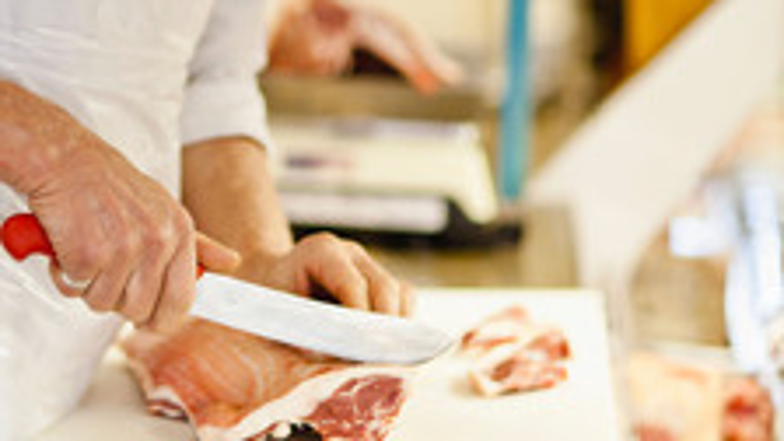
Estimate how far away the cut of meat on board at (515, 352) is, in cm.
188.4
